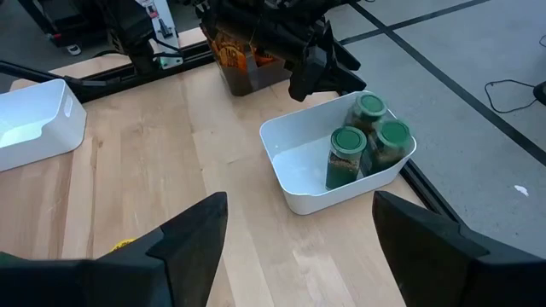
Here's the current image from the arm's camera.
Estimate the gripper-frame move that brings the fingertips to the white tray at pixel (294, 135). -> right by 2.4 centimeters; down by 7.6 centimeters; forward by 34.8 centimeters
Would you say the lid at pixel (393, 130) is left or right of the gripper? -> right
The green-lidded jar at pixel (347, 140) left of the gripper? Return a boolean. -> false
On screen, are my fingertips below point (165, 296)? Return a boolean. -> false
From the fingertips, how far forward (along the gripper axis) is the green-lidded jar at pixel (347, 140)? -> ~23.9 centimeters
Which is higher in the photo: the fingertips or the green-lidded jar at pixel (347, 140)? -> the green-lidded jar at pixel (347, 140)
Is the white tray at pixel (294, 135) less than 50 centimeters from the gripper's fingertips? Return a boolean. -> true
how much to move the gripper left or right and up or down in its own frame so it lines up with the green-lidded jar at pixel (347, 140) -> right by 8.3 centimeters; down by 5.0 centimeters
